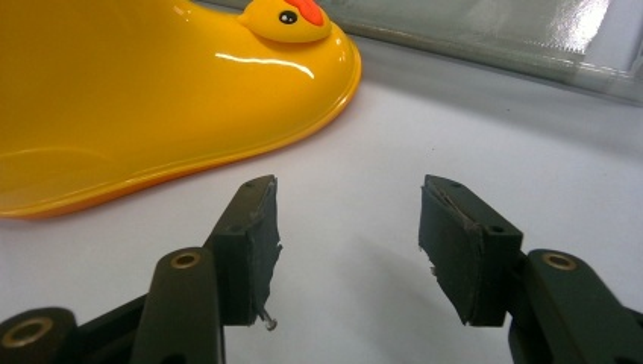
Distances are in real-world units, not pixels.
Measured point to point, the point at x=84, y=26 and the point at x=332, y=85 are 11.0 centimeters apart.
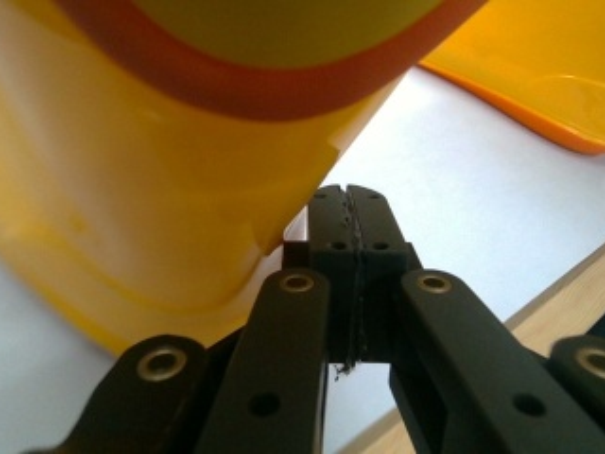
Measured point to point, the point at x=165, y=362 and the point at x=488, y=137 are 24.3 centimeters apart.
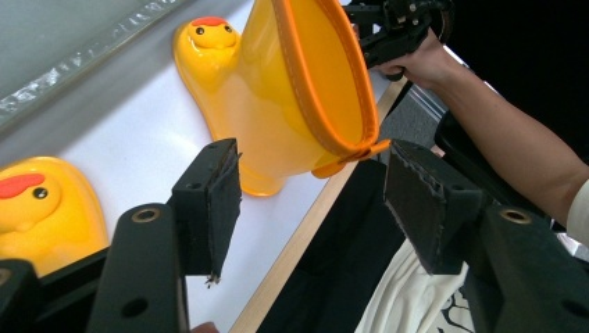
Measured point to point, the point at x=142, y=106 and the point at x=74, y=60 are 7.4 centimeters apart.
